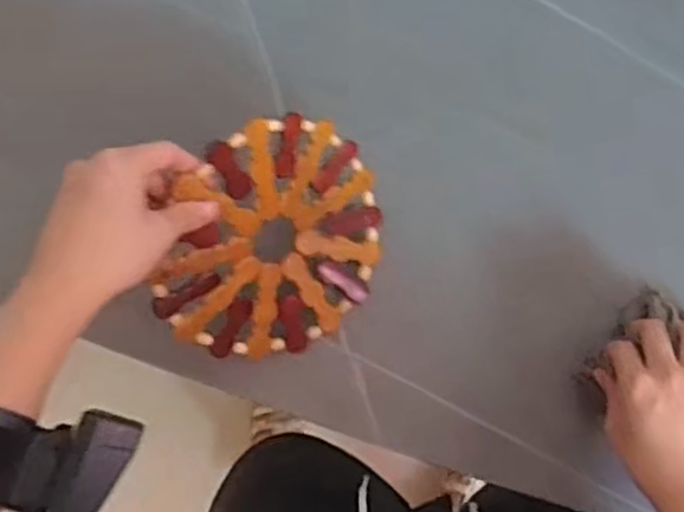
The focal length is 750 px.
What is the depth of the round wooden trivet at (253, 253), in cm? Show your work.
Opposite edges: (262, 118), (262, 359)
Actual size ~ 15.5 cm
Size in pixels = 359 - 118 = 241 px
Distance from the camera = focal length * actual size / size in pixels = 750 * 15.5 / 241 = 48.2 cm
